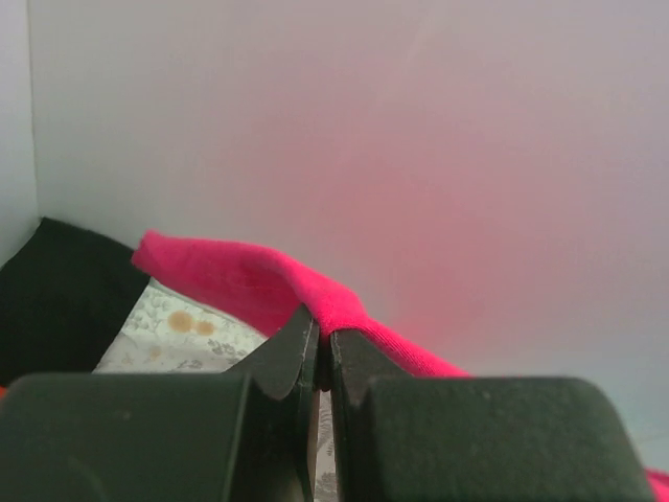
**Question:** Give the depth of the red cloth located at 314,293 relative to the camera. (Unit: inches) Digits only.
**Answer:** 5.3

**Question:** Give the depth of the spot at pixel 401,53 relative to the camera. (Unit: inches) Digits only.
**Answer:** 16.5

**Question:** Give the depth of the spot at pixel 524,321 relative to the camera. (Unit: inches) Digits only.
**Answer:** 25.4

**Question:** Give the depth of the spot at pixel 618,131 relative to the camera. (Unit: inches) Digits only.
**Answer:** 17.0

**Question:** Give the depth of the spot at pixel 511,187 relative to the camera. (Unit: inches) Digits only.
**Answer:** 19.6

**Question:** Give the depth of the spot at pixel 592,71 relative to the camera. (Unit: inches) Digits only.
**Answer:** 15.7

